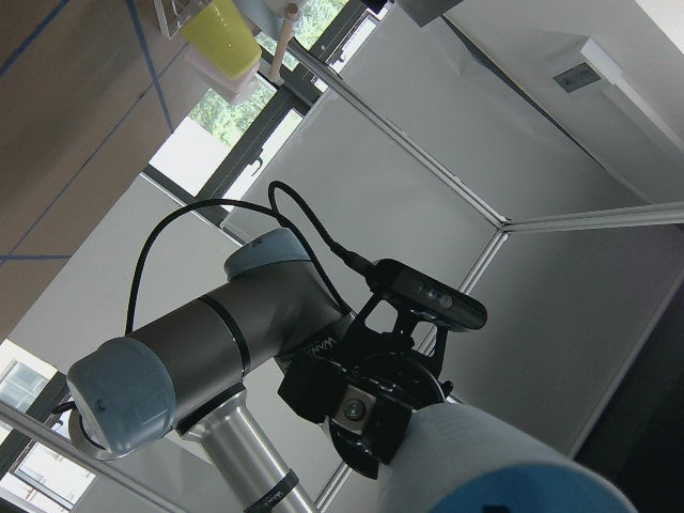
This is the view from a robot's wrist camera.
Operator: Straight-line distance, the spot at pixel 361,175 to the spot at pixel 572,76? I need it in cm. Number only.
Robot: 119.3
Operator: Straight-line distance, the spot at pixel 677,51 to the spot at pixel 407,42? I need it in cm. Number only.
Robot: 134.1
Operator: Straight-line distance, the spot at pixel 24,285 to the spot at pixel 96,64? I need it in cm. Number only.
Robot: 58.6
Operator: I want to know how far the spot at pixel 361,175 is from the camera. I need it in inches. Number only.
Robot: 107.9
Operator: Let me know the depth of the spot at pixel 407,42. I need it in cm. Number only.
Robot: 285.8
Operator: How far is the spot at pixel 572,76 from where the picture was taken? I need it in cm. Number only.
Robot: 255.2
